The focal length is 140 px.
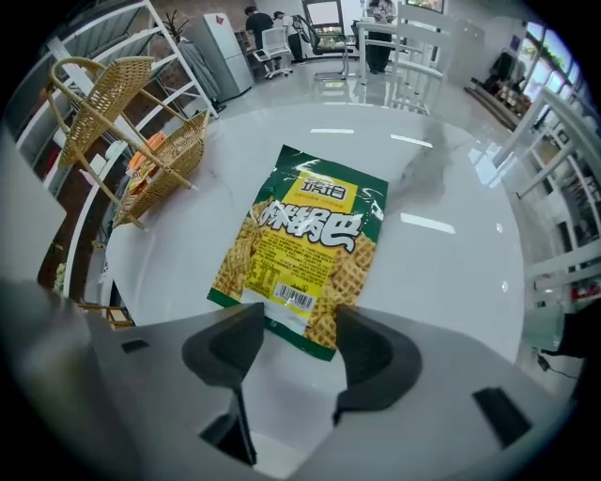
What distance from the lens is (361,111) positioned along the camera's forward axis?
18.8cm

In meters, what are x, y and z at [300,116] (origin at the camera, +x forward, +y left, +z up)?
(0.209, 0.004, 0.217)

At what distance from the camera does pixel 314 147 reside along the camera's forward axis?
0.559 feet

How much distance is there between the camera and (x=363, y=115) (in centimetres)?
18.3

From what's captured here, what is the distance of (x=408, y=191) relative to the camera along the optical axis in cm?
12.6

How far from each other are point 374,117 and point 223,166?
0.258 meters

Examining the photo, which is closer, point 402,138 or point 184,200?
point 402,138

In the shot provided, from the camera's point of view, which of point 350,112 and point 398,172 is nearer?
point 398,172

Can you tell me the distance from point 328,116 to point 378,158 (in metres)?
0.130

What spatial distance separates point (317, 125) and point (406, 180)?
0.156 m

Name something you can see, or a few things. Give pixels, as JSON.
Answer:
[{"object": "snack packet", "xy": [303, 245]}]

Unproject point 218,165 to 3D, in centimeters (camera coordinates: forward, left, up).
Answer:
(20.0, 13.8, 11.7)

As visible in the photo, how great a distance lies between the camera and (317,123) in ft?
0.625

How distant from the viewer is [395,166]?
0.139m

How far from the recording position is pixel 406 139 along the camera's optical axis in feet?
0.496

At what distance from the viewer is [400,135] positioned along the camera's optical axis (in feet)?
0.508

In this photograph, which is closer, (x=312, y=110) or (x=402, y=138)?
(x=402, y=138)

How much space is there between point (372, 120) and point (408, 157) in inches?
3.71
